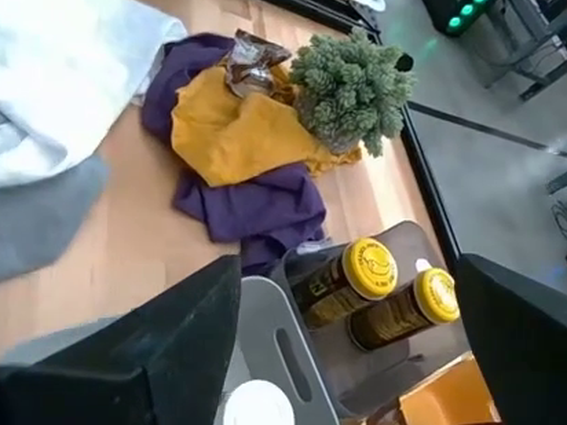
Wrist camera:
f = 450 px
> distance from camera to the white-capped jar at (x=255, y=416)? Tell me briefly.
10.1 inches from the camera.
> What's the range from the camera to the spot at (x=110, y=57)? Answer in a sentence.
Its depth is about 17.9 inches.
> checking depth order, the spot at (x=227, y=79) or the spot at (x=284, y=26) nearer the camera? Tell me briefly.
Closer: the spot at (x=227, y=79)
